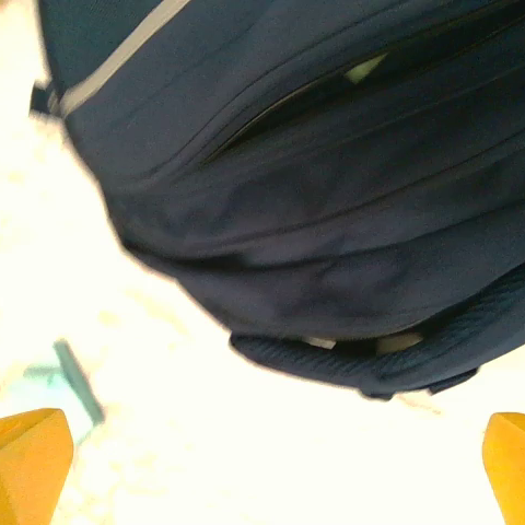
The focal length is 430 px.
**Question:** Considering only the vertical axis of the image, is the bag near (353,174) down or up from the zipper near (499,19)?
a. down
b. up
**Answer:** a

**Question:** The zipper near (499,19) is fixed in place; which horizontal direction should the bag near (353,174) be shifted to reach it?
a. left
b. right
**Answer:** b

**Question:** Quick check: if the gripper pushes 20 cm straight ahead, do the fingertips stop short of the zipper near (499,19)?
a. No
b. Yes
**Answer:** a

